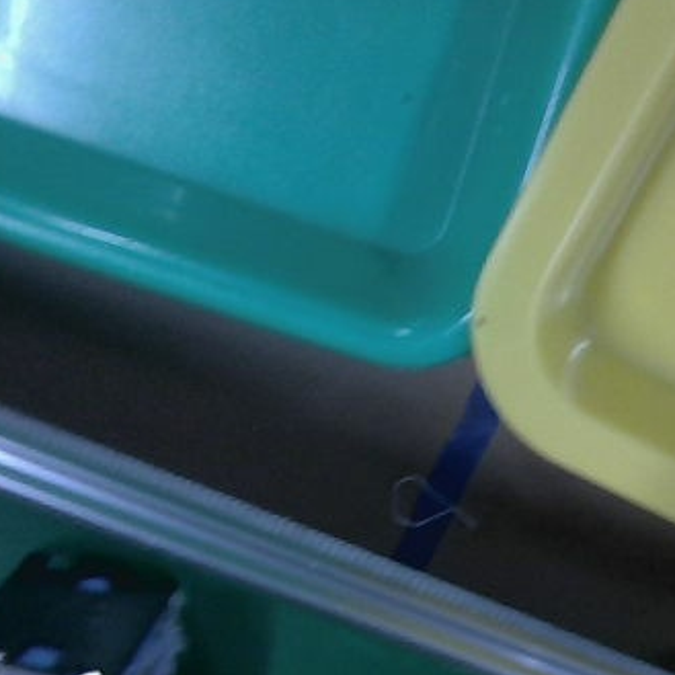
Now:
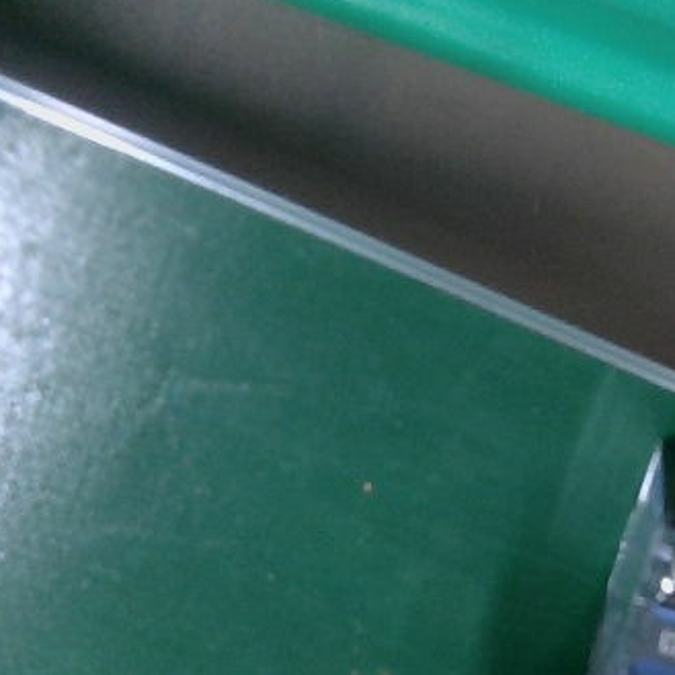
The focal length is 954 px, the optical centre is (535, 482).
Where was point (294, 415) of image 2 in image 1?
out of view
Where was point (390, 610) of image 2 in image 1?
out of view
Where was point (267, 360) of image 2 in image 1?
out of view
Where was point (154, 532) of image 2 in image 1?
out of view
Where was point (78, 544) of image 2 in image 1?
out of view
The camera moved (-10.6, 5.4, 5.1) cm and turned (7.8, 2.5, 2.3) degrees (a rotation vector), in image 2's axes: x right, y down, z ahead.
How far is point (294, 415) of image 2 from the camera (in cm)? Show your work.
In image 1: out of view, so can't triangulate
Depth by eye ~ 13.4 cm
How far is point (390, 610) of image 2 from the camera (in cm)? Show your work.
In image 1: out of view, so can't triangulate
Depth by eye ~ 14.4 cm
